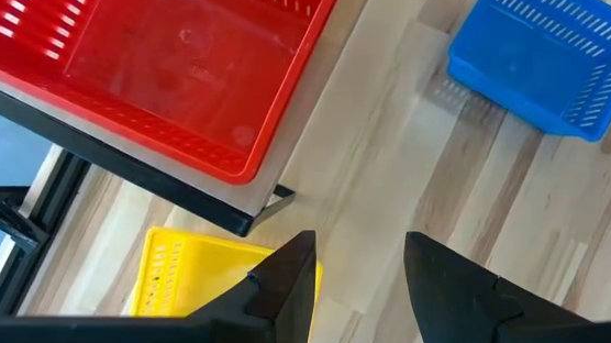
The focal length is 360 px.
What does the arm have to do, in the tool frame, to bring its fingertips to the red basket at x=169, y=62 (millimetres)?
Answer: Left by 112 millimetres / up by 53 millimetres / forward by 133 millimetres
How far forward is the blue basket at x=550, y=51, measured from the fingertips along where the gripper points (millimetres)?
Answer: 300 millimetres
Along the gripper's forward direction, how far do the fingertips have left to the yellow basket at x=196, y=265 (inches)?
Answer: 8.4 inches
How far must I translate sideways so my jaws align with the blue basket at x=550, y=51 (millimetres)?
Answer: Right by 214 millimetres
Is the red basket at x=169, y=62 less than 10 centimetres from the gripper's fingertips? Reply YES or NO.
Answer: NO
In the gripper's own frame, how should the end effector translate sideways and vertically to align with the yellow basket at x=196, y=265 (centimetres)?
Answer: Left by 15.1 centimetres / down by 14.2 centimetres
